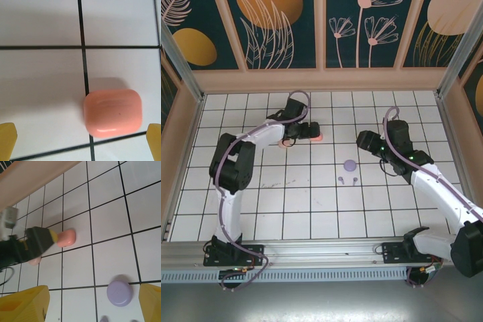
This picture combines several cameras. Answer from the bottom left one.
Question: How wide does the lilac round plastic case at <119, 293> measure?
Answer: 5.0 cm

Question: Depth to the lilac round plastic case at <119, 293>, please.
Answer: 24.8 cm

